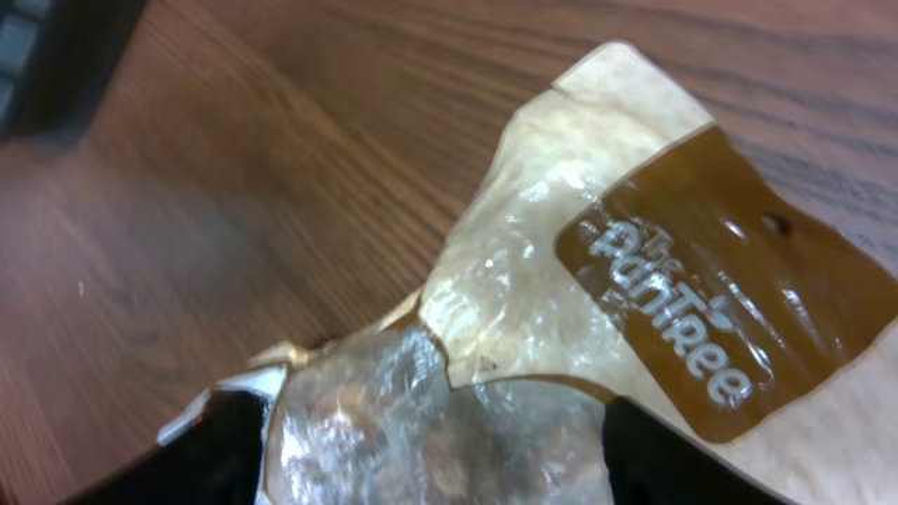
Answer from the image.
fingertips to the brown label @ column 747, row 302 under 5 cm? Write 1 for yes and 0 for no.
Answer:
0
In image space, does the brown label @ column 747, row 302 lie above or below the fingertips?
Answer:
above
